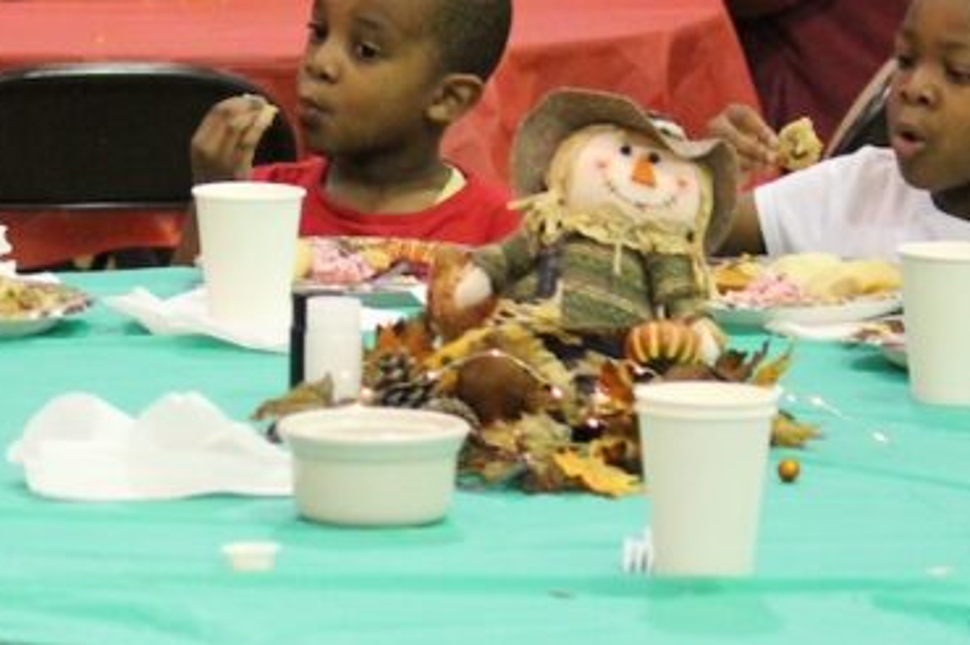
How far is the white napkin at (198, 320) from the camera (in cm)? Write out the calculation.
Opposite edges: (106, 302), (290, 330)
Physical size ≈ 16.4 cm
Size in pixels = √((290 - 106)² + (330 - 302)²) = 186 px
Focal length ≈ 3670 px
Depth = focal length × physical size / size in pixels = 3670 × 16.4 / 186 = 323.6 cm
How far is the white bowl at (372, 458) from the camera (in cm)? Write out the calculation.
Opposite edges: (276, 428), (465, 443)
Physical size ≈ 12.9 cm
Size in pixels = √((465 - 276)² + (443 - 428)²) = 190 px
Depth = focal length × physical size / size in pixels = 3670 × 12.9 / 190 = 249.2 cm
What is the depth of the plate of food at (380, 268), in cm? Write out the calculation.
Opposite edges: (296, 251), (466, 255)
Physical size ≈ 15.8 cm
Size in pixels = √((466 - 296)² + (255 - 251)²) = 170 px
Depth = focal length × physical size / size in pixels = 3670 × 15.8 / 170 = 341.1 cm
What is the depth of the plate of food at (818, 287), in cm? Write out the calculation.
Opposite edges: (715, 296), (900, 283)
Physical size ≈ 16.8 cm
Size in pixels = √((900 - 715)² + (296 - 283)²) = 185 px
Depth = focal length × physical size / size in pixels = 3670 × 16.8 / 185 = 333.3 cm
